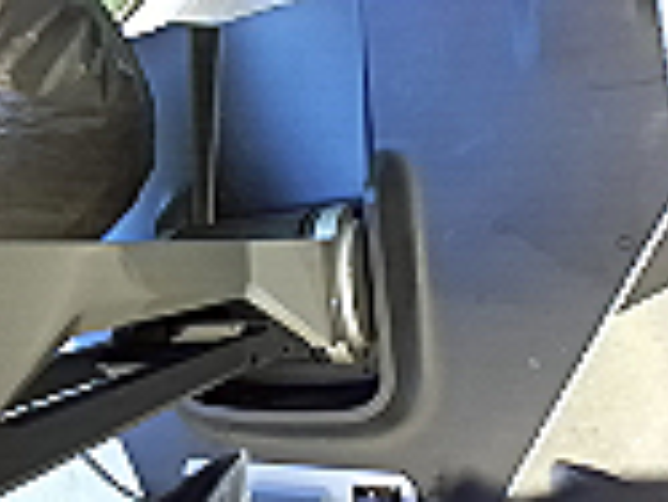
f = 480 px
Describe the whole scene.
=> A blurry close-up shows a large blue-grey panel with a dark, rounded-corner recess in it. A beige-grey angular part and a dark bar reach in from the left towards the recess. A shiny dark brown or black rounded thing, like a filled plastic bag, is at the upper left, and pale surfaces show at the lower right.
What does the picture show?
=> A blurry close-up of a blue-grey panel with a dark-rimmed recess, with a beige-grey angular part reaching in from the left and a shiny dark bag-like object above it.
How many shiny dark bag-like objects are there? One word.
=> One
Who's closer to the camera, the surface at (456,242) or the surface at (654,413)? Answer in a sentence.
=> Of the surface at (456,242) and the surface at (654,413), the camera is closer to the surface at (456,242).
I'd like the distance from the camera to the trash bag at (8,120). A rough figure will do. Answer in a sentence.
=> Looking through the camera, the trash bag at (8,120) is about 27 cm away.
